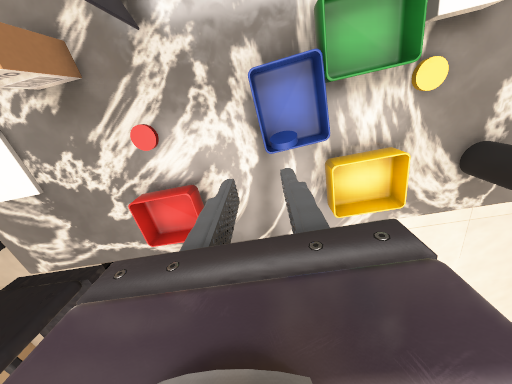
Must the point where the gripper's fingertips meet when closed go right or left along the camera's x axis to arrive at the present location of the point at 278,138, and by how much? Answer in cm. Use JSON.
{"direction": "right", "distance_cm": 3.3}

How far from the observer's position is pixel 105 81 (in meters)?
0.32

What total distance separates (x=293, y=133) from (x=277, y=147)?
0.122 ft

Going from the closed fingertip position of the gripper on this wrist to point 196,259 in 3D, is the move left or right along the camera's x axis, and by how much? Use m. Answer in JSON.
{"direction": "left", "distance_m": 0.024}

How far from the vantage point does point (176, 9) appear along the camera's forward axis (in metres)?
0.28

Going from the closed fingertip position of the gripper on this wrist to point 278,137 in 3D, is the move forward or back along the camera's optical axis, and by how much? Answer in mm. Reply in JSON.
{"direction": "forward", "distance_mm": 139}

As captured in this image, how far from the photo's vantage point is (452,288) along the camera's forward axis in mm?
45

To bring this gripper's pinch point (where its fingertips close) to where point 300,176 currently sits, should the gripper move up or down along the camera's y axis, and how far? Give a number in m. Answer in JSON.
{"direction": "up", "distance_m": 0.023}

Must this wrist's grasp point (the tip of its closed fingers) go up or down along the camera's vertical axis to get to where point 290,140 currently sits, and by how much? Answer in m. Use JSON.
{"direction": "up", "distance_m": 0.073}

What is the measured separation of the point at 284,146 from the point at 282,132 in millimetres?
39

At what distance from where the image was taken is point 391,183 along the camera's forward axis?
1.219 ft

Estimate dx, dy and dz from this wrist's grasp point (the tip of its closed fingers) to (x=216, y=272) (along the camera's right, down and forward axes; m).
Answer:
(-0.016, 0.032, -0.121)

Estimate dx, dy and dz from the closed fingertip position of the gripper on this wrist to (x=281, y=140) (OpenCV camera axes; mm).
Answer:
(37, -74, 128)

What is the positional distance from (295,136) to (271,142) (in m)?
0.04

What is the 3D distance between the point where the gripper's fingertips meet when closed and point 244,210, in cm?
23.2

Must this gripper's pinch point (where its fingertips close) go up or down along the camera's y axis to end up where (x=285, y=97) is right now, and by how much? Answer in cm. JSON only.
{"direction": "up", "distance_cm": 14.4}

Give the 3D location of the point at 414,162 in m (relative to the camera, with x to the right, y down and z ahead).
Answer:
(0.282, -0.053, 0.361)

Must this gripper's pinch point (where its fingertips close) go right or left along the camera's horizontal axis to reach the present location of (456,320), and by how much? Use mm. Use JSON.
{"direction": "right", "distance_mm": 36}

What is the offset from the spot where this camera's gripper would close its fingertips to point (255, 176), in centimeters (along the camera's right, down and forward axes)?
(-0.4, -2.4, 19.5)

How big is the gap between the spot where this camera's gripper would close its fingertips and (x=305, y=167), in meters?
0.21
